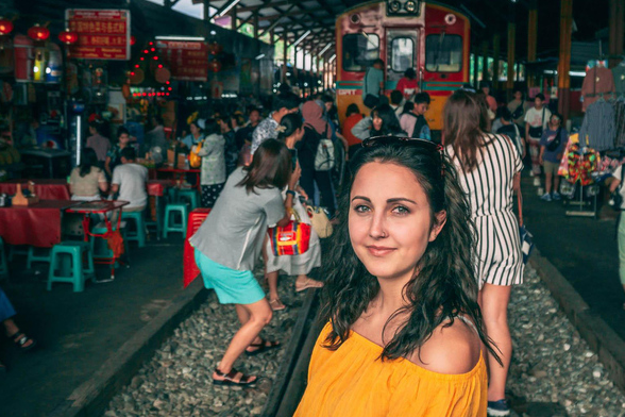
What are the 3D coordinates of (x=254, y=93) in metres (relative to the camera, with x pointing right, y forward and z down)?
(-2.23, 26.54, -4.46)

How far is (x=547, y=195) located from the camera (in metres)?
11.6

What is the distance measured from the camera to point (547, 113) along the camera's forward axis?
11.7m

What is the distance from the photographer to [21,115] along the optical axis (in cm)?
1175

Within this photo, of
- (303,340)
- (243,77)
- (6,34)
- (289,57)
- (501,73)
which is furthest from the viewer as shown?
(289,57)

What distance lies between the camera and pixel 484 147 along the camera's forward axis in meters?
3.60

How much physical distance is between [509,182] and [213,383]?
2442 millimetres

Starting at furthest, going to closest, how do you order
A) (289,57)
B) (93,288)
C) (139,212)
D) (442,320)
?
1. (289,57)
2. (139,212)
3. (93,288)
4. (442,320)

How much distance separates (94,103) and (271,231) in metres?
9.69

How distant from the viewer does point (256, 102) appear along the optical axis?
26252 millimetres

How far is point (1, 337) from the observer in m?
5.56

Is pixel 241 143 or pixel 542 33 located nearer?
pixel 241 143

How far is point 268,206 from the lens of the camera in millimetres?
4266

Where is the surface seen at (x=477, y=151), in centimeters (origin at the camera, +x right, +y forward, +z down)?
(88, 360, -30)

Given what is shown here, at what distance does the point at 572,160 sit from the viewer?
943cm

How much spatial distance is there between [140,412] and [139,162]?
5973mm

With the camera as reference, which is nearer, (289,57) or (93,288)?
(93,288)

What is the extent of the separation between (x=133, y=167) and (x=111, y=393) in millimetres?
4185

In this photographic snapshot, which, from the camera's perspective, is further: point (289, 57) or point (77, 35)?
point (289, 57)

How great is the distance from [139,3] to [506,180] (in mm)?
14681

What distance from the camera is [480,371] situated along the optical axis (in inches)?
57.8

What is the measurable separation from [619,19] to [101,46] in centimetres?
801

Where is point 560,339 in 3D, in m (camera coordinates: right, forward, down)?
(1.97, 5.40, 1.04)
